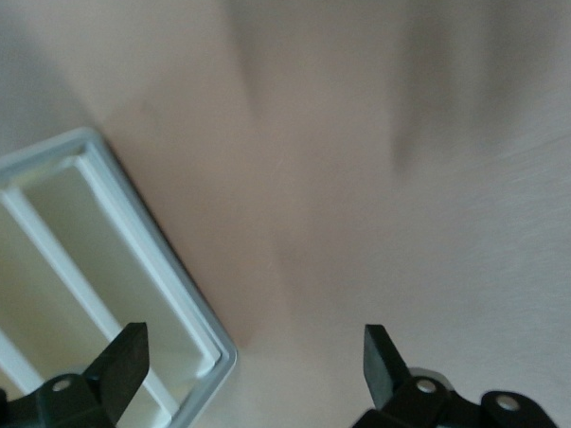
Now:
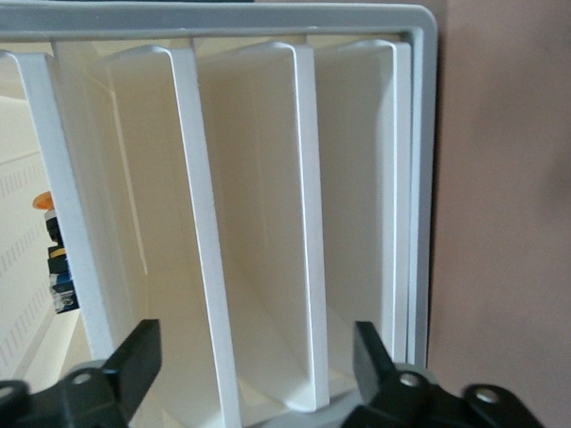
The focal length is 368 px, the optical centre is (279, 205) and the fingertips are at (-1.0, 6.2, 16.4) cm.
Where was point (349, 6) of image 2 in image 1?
[30, 149]
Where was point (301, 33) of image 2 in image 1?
[3, 179]
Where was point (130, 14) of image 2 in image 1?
out of view
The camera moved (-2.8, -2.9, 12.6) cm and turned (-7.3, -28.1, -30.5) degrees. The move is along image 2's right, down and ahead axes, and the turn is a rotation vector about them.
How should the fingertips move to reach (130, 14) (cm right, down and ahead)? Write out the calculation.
Same point in image 1: out of view, so can't triangulate
Depth ≈ 16.6 cm
Right of the camera = (x - centre x) · depth / focal length = (130 - 279) · 16.6 / 368 = -6.7 cm
Down from the camera = (y - centre y) · depth / focal length = (14 - 205) · 16.6 / 368 = -8.6 cm
From the fingertips = (right, down, depth) - fingertips = (-6.7, -8.6, 16.6) - (-1.0, 6.2, 16.4) = (-5.7, -14.8, 0.2) cm
Between the fingers? no
